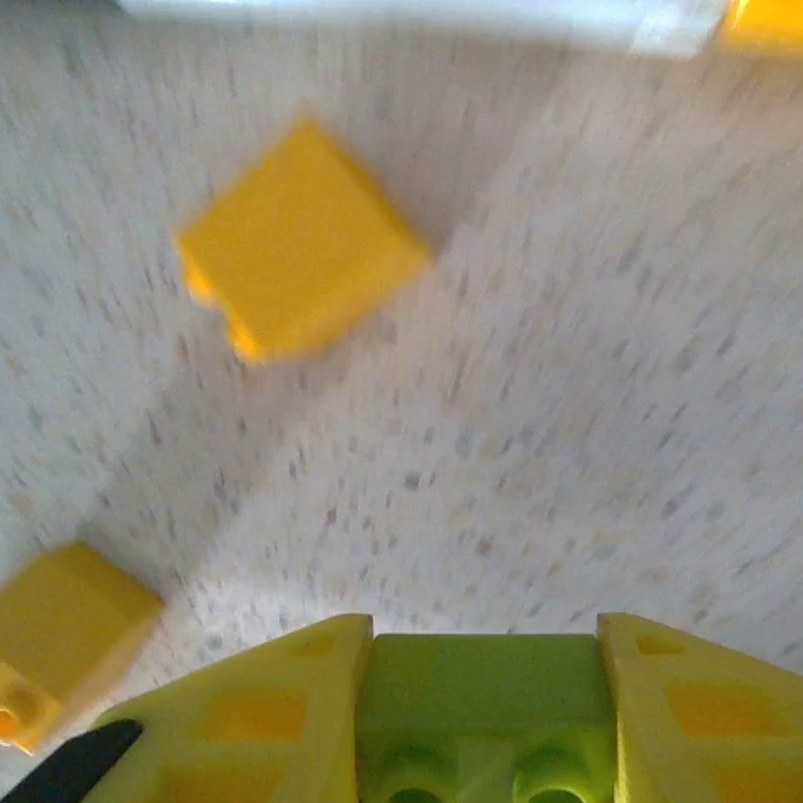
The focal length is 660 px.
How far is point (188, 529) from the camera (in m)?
0.17
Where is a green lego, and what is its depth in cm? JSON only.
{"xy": [465, 718], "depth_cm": 7.3}
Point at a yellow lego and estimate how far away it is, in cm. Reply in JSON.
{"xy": [301, 250], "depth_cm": 12.9}
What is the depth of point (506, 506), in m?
0.16
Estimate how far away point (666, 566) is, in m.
0.16
